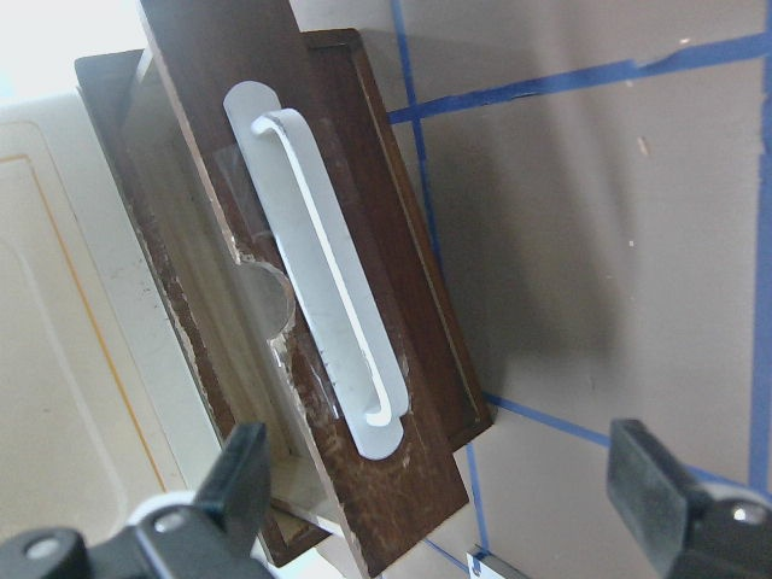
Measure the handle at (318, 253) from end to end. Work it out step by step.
True size ≈ 20.5 cm
Endpoints: (253, 82), (395, 451)
Size in pixels = √((395 − 253)² + (451 − 82)²) = 395 px
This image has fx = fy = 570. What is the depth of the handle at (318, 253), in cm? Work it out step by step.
Distance = focal length × true size ÷ size in pixels = 570 × 20.5 ÷ 395 = 29.6 cm
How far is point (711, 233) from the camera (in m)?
0.28
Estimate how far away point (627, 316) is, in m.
0.33
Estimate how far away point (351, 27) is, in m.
0.45
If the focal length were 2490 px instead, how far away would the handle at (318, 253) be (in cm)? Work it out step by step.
Distance = focal length × true size ÷ size in pixels = 2490 × 20.5 ÷ 395 = 129.2 cm
